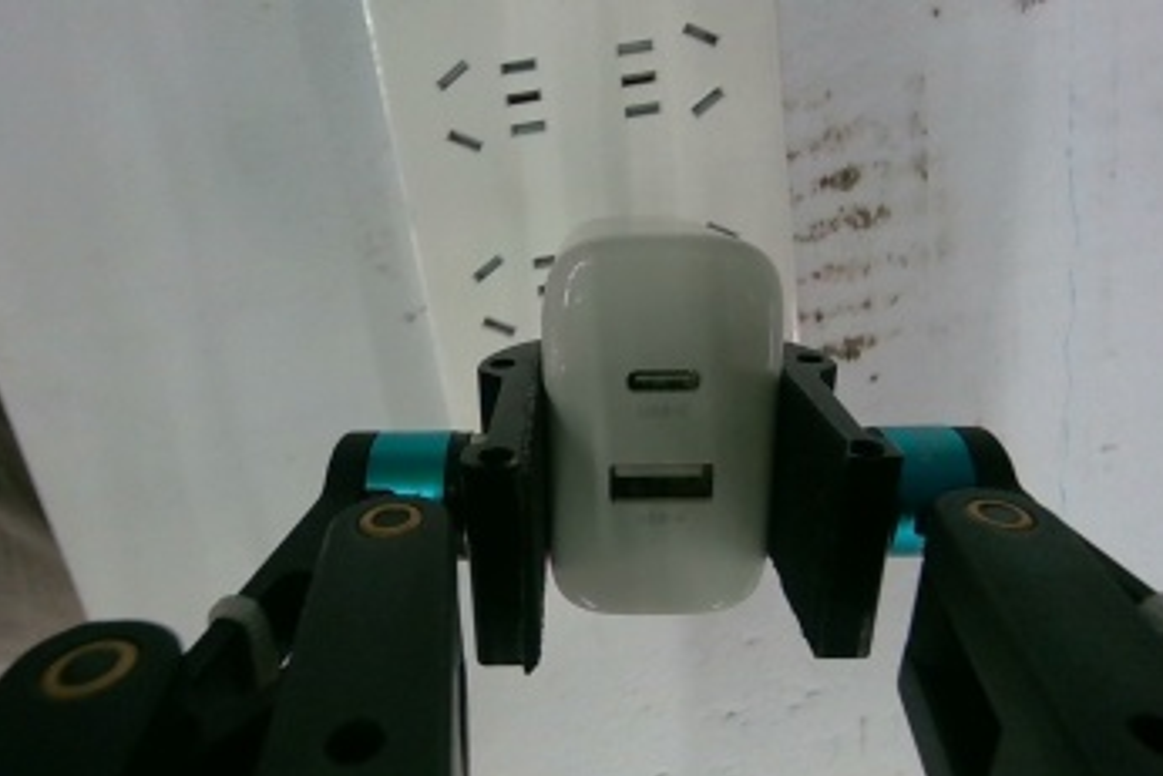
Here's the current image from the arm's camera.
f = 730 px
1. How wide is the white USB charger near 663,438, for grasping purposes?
About 31 mm.
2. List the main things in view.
A white charger, a white power strip, a black and teal gripper, and a pale surface with brown marks are in view.
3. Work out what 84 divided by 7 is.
84 divided by 7 is 12.
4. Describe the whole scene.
A black gripper with teal parts holds a white charger that has two ports on its face. Behind it, a white power strip with groups of dark slots lies on a pale, scuffed surface with brown marks on the right.
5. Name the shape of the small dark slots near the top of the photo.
Short, narrow rectangles
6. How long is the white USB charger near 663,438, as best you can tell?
About 55 mm.
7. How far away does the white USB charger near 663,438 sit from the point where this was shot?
About 99 mm.
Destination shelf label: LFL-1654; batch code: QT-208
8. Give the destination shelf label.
The destination shelf label is LFL-1654.
